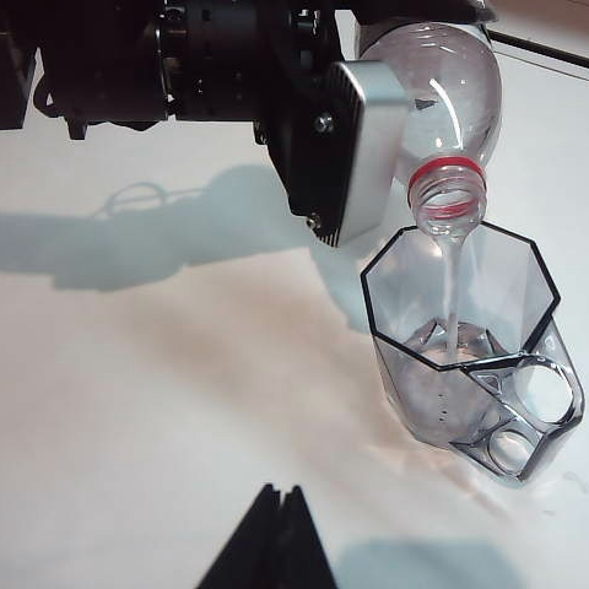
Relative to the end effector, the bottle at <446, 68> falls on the right.
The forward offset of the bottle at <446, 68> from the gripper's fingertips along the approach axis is 17 cm.
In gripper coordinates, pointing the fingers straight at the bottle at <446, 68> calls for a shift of 5 cm to the right and 4 cm up.
